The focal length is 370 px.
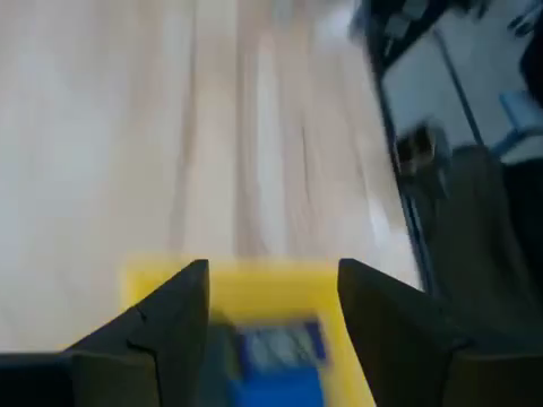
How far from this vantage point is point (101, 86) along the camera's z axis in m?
0.26

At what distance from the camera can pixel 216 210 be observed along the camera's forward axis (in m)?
0.27

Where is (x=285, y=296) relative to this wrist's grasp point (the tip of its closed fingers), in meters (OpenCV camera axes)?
(0.009, 0.042, 0.134)

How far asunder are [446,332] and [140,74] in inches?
11.35

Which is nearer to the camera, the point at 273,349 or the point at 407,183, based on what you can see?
the point at 273,349

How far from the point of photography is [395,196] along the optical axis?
0.38 meters

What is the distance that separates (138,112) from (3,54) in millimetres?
96

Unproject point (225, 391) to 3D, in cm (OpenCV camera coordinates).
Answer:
(-2.7, 11.0, 21.0)

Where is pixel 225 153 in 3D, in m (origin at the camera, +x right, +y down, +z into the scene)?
(-0.038, -0.041, 0.297)

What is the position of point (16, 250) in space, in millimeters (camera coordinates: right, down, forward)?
(-145, 27, 194)

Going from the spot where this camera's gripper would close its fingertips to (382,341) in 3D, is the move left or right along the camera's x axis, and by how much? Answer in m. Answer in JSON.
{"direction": "right", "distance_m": 0.024}

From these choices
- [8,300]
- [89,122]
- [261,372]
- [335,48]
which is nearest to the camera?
[8,300]

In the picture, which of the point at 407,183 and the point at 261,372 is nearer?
the point at 261,372

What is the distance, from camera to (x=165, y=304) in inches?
2.91

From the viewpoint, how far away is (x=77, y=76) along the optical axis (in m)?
0.26

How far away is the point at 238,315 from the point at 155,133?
146mm

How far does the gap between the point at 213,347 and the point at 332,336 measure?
0.249 ft

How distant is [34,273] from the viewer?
0.20m

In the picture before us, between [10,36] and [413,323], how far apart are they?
308 mm

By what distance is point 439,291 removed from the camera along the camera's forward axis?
0.37m

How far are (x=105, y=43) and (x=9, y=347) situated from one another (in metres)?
0.23

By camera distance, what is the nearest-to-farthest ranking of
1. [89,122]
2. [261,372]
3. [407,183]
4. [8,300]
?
1. [8,300]
2. [261,372]
3. [89,122]
4. [407,183]

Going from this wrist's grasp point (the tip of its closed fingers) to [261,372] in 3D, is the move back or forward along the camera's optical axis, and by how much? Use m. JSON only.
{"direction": "forward", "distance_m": 0.111}

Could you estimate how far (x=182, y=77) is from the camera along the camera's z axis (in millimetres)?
307

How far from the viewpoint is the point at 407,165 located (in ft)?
1.29

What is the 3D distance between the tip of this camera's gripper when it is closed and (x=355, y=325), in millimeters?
28

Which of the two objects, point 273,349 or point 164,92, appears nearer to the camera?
point 273,349
